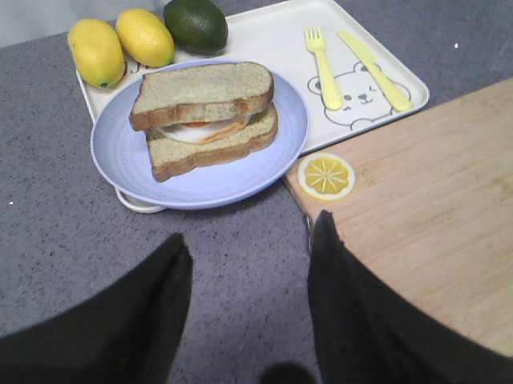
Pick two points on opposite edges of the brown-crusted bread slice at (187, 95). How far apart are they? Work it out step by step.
Actual span ≈ 13.7 cm
Endpoints: (135, 103), (273, 84)
Apparent span = sqrt((273 - 135)^2 + (103 - 84)^2) = 139 px
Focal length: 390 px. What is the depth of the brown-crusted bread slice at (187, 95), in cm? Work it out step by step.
Depth = focal length * actual span / apparent span = 390 * 13.7 / 139 = 38.4 cm
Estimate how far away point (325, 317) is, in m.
0.104
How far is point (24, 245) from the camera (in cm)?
37.2
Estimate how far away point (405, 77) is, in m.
0.496
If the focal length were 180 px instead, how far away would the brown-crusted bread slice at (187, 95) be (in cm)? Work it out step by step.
Depth = focal length * actual span / apparent span = 180 * 13.7 / 139 = 17.7 cm
